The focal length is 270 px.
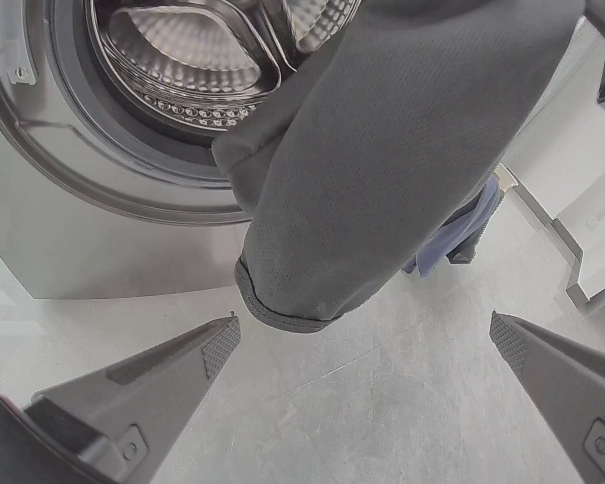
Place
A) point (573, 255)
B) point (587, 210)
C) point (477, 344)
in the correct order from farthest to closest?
point (573, 255)
point (587, 210)
point (477, 344)

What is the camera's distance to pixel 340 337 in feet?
1.922

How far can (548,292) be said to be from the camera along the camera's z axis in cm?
109.8

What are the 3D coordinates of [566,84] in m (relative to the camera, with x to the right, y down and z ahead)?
(1.849, -1.045, 1.086)

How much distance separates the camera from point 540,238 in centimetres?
147.1

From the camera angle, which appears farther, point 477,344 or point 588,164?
point 588,164

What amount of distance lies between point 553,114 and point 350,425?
2.274m

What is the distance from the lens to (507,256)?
3.688ft

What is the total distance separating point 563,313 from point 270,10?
183.6 cm

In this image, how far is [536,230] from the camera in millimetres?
1527

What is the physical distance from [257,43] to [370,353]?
68.0 cm

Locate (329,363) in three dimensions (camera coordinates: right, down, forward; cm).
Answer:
(4.7, 25.1, 54.4)

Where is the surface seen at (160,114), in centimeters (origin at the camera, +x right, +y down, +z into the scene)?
(-16.4, -13.2, 26.6)

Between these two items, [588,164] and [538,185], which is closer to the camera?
[588,164]

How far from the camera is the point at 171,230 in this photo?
328mm

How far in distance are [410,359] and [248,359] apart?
381 millimetres

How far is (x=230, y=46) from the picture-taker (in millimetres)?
402

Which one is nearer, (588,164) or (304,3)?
(304,3)

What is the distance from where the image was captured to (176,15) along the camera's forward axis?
32.5cm

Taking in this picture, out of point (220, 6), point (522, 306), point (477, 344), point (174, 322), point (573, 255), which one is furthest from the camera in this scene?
point (573, 255)

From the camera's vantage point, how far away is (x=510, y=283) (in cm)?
99.0

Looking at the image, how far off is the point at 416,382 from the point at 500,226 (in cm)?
120.3

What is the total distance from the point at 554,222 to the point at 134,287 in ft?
8.936
